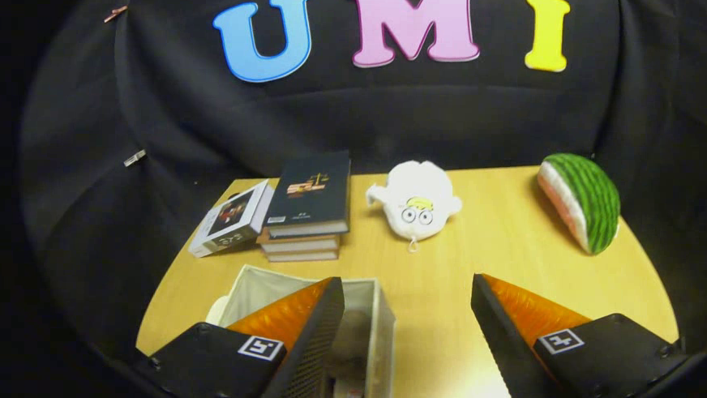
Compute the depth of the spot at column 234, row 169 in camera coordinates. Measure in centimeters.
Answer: about 90.9 centimeters
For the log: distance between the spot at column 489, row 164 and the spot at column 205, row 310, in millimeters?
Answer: about 944 millimeters
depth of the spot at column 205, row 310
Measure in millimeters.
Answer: about 472 millimeters
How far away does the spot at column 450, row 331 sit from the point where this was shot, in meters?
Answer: about 0.358 meters
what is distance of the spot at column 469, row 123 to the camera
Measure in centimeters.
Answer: about 71.1 centimeters
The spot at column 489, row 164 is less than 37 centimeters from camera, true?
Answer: no
